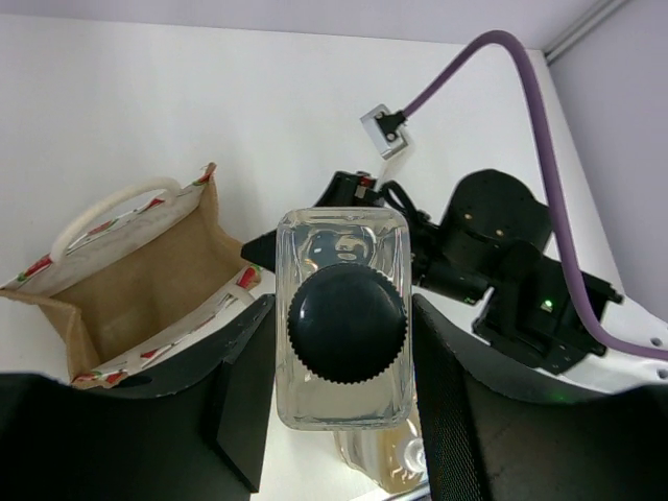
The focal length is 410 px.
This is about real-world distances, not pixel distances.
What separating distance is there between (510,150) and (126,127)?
65.9 cm

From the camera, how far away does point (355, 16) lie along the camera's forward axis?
66.6cm

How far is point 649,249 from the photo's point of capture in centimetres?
75.6

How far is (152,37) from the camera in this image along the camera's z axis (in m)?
0.590

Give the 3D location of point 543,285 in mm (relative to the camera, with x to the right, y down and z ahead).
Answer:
(152, 25, 301)

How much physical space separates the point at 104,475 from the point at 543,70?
1031 millimetres

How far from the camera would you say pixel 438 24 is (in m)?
0.729

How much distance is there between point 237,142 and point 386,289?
0.530m

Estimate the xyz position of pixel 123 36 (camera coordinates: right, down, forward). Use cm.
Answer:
(-30.8, -30.7, 57.5)

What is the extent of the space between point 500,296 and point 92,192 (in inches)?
19.34

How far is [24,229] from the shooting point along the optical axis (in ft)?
1.558

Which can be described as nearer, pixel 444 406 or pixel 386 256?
pixel 444 406

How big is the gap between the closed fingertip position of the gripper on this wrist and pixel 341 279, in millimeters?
32

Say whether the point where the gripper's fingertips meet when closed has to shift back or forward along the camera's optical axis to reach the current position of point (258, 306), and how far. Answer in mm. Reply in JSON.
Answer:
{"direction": "back", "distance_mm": 22}

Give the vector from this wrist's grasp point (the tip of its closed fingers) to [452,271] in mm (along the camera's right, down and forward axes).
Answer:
(89, -3, 174)

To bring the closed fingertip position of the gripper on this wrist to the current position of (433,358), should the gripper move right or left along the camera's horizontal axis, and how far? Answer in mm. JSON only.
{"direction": "right", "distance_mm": 22}

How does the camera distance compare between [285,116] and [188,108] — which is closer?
[188,108]

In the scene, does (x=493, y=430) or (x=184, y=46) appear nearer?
(x=493, y=430)

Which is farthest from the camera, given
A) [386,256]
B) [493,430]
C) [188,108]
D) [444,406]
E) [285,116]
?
[285,116]

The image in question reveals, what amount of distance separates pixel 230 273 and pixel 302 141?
23.7cm

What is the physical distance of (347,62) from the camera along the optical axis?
0.699 m

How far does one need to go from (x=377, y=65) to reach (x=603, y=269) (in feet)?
1.908

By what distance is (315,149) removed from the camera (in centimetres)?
63.4

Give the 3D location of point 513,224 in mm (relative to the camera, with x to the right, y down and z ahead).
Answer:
(113, -17, 265)

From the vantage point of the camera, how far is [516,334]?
0.990 ft

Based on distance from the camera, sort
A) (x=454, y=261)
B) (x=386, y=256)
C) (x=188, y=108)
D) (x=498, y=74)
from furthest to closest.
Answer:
(x=498, y=74) → (x=188, y=108) → (x=454, y=261) → (x=386, y=256)

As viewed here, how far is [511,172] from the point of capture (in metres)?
0.766
